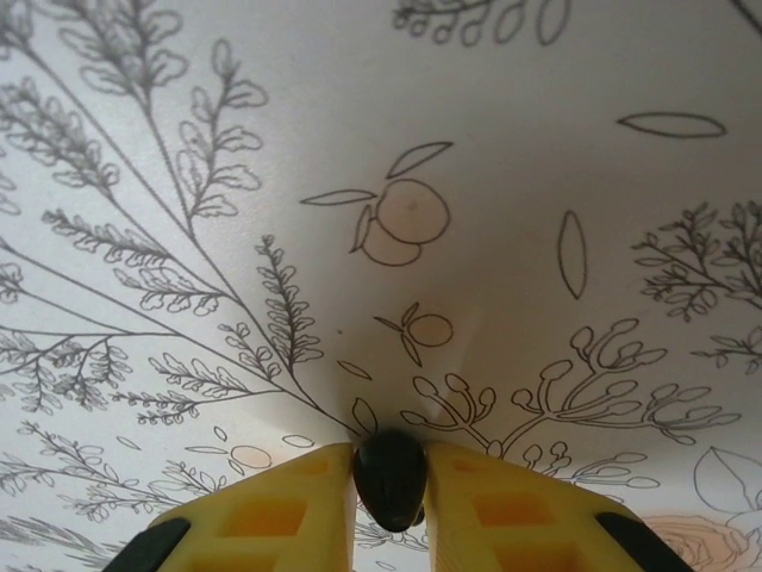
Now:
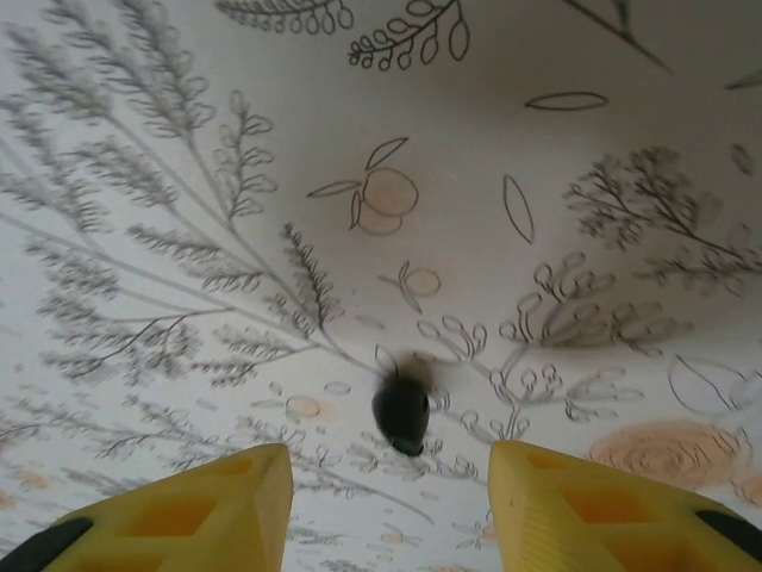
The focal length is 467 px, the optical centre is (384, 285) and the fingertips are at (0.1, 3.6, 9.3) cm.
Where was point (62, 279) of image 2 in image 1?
out of view
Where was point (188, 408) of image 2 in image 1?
[104, 444]
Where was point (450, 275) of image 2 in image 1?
[467, 326]
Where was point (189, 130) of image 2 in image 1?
[147, 88]
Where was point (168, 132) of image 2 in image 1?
[115, 87]
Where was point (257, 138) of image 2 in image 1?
[244, 114]
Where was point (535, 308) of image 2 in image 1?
[561, 376]
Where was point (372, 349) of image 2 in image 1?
[350, 402]
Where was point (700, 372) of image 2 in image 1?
[732, 467]
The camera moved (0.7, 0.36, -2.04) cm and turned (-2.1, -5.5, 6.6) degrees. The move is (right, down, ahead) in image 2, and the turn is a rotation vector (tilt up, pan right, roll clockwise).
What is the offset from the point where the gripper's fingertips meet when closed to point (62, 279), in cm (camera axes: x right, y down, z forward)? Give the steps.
Match in image 1: out of view, so can't triangulate
Depth ≈ 10.0 cm
Right of the camera = (x - centre x) * depth / focal length = (62 - 384) * 10.0 / 467 = -6.9 cm
Down from the camera = (y - centre y) * depth / focal length = (279 - 285) * 10.0 / 467 = -0.1 cm
From the fingertips = (right, down, depth) - fingertips = (-6.9, -0.1, 10.0) - (0.1, 3.6, 9.3) = (-7.0, -3.7, 0.7) cm
Between the fingers? no
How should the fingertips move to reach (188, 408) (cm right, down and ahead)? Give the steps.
Match in image 1: (104, 444)
Lens distortion: small
With the camera's turn undone = (104, 444) rotated by (2.1, 5.5, -6.6) degrees = (182, 445)
Shift in y = 445 - 408 = 37 px
Pixels from centre = 445 - 285 = 160 px
Depth = (focal length * move down - pixels from centre * move ahead) / shift = (467 * 0.36 - 160 * (-2.04)) / 37 = (168.12 - (-326.4)) / 37 = 494.52 / 37 = 13.4 cm
Right of the camera = (x - centre x) * depth / focal length = (188 - 384) * 13.4 / 467 = -5.6 cm
Down from the camera = (y - centre y) * depth / focal length = (408 - 285) * 13.4 / 467 = 3.5 cm
From the fingertips = (right, down, depth) - fingertips = (-5.6, 3.5, 13.4) - (0.1, 3.6, 9.3) = (-5.7, -0.1, 4.1) cm
Between the fingers? no
